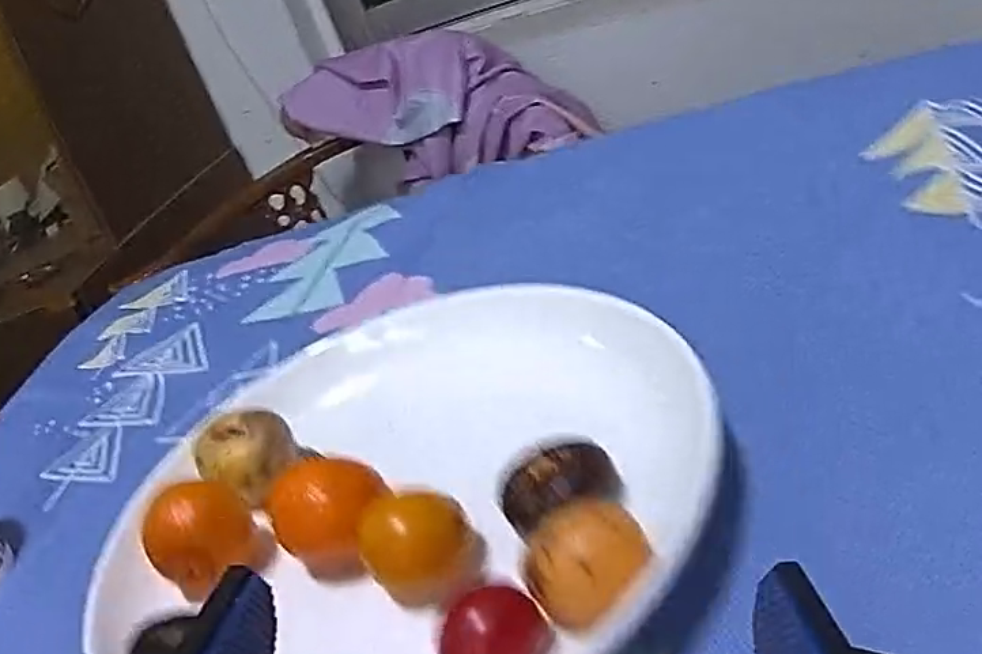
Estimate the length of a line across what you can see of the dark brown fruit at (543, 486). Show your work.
Real size ≈ 4.0 cm
Endpoints: (500, 506), (608, 457)
Size in pixels = √((608 - 500)² + (506 - 457)²) = 119 px
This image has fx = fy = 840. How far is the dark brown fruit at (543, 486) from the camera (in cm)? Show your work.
Distance = focal length × real size / size in pixels = 840 × 4.0 / 119 = 28.2 cm
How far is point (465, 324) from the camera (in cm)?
39.2
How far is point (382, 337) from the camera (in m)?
0.404
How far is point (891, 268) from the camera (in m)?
0.358
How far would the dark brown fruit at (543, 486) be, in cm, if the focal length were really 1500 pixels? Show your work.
Distance = focal length × real size / size in pixels = 1500 × 4.0 / 119 = 50.4 cm
